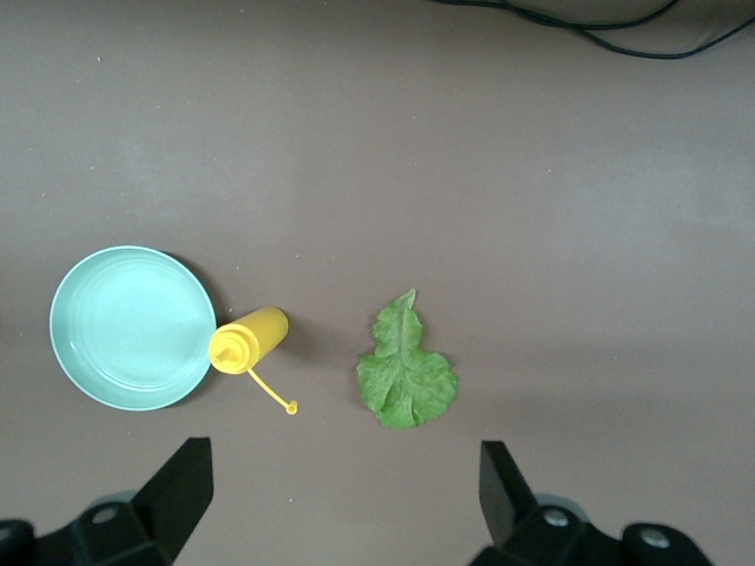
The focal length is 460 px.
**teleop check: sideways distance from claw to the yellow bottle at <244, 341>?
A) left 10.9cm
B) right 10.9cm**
A

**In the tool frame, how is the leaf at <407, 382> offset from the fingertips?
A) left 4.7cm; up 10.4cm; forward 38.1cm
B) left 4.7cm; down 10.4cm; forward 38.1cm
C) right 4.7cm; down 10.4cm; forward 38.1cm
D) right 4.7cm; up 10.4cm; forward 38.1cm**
C

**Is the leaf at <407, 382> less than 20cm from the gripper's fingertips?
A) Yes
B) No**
B

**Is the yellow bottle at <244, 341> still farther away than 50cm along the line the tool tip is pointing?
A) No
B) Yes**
A

